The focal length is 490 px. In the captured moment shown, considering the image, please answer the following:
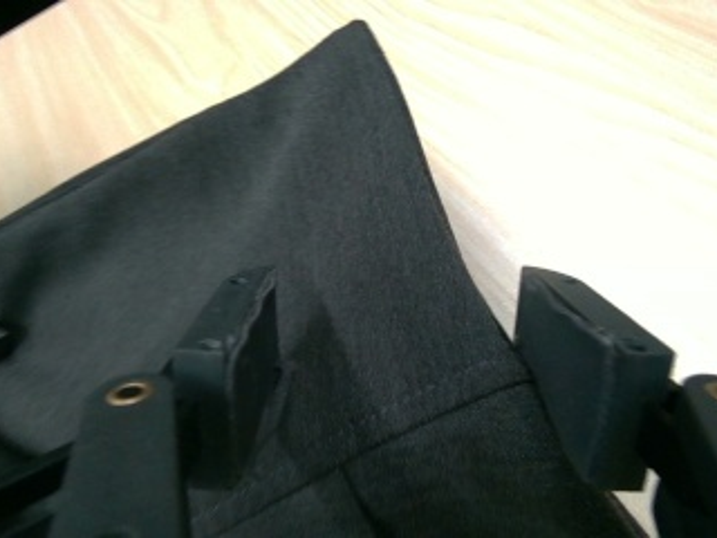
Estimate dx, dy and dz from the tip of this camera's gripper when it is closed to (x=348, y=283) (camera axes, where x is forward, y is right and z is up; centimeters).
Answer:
(2.1, -1.0, 0.2)

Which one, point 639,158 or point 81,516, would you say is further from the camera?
point 639,158

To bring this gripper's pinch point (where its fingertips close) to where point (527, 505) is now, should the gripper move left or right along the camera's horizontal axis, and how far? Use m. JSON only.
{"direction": "right", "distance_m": 0.025}

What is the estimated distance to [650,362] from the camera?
0.222 ft

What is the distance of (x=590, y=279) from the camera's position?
166mm

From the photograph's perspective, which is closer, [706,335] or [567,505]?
[567,505]

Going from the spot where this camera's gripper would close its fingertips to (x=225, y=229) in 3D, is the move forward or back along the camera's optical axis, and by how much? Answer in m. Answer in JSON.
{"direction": "forward", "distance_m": 0.057}

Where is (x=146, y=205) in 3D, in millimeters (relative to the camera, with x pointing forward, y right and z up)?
(185, -81, 24)

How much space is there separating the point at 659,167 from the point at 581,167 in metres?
0.027

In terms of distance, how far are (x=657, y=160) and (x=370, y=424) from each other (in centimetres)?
15.1

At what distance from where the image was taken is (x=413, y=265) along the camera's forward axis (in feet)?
0.406

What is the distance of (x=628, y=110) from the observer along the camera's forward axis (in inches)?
7.65

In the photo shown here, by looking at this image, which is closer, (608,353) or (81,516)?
(81,516)

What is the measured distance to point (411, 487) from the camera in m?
0.097

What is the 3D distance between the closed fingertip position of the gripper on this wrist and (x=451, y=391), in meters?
0.025

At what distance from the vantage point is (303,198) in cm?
15.9

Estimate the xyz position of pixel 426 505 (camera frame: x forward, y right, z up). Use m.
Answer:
(0.096, 0.013, -0.047)

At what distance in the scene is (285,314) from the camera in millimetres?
145

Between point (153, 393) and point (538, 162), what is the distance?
172mm

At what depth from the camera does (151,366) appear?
15.8 cm

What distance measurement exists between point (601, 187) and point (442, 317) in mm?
107

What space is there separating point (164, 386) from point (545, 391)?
65 millimetres

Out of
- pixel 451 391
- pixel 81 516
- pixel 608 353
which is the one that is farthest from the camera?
pixel 451 391

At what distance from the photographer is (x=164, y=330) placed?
16.4 centimetres

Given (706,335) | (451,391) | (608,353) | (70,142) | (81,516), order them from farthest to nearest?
(70,142)
(706,335)
(451,391)
(608,353)
(81,516)

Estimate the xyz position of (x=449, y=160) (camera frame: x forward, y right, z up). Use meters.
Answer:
(0.202, 0.037, 0.045)

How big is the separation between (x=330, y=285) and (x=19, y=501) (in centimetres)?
8.9
